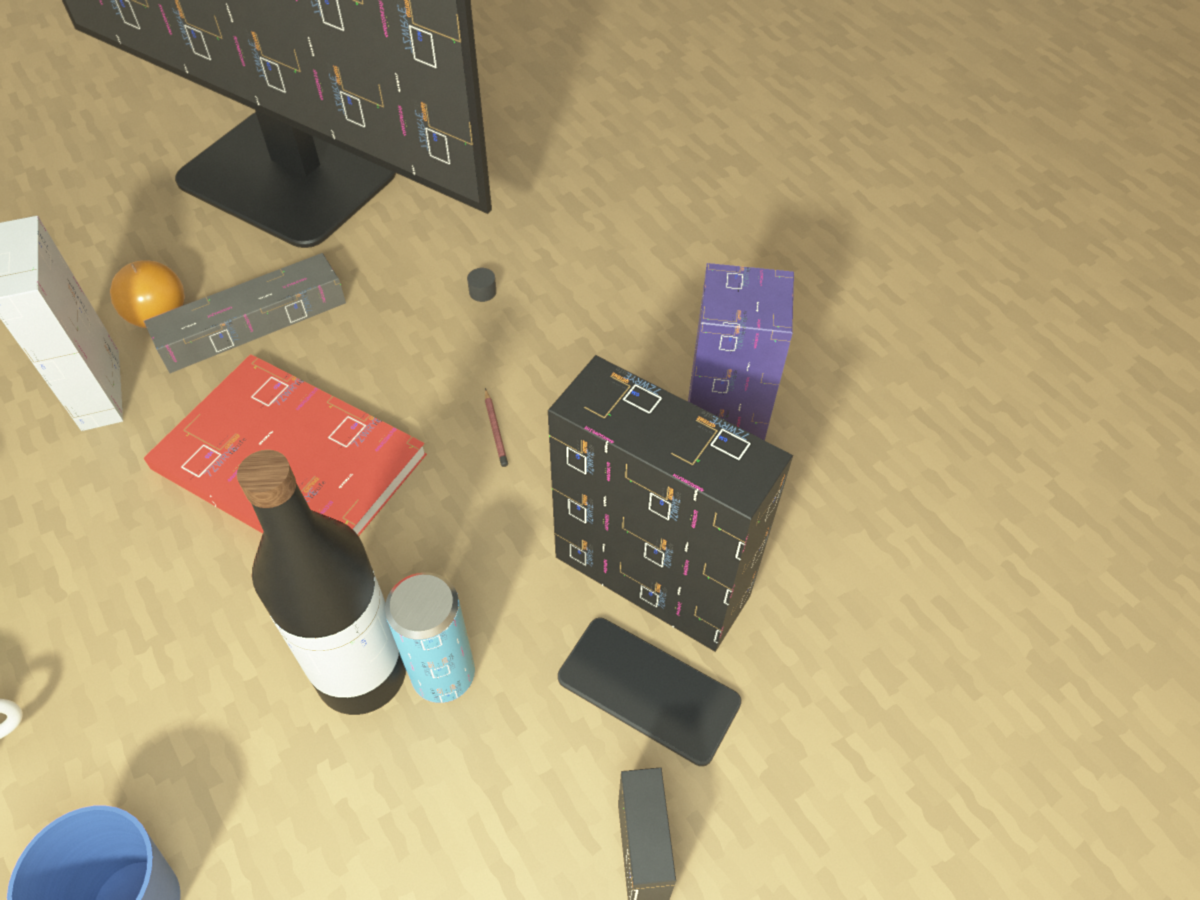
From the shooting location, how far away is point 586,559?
84.6 cm

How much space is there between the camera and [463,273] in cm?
108.3

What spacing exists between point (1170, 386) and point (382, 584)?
0.806m

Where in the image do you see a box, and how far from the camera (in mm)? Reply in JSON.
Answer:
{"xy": [742, 344], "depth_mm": 789}

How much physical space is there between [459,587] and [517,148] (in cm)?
59.8

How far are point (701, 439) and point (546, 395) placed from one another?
32.8 centimetres

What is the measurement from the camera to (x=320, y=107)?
3.369ft

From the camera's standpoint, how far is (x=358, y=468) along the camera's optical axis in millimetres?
911

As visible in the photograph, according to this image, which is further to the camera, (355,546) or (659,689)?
(659,689)

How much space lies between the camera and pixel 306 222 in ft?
3.647

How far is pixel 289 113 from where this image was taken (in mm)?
1065

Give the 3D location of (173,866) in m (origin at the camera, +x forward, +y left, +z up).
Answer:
(0.730, 0.317, -0.309)

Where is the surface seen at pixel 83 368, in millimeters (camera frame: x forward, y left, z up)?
(893, 469, 74)

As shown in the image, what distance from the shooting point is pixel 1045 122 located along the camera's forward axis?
124.6cm

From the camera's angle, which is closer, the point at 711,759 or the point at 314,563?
the point at 314,563

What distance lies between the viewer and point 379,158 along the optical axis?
40.75 inches

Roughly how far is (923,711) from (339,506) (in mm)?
532
